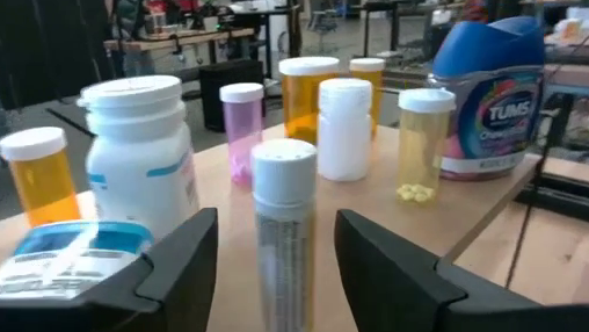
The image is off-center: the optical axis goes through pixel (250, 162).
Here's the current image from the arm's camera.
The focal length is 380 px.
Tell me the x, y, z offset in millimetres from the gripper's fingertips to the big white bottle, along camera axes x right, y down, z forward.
(-51, -20, 34)
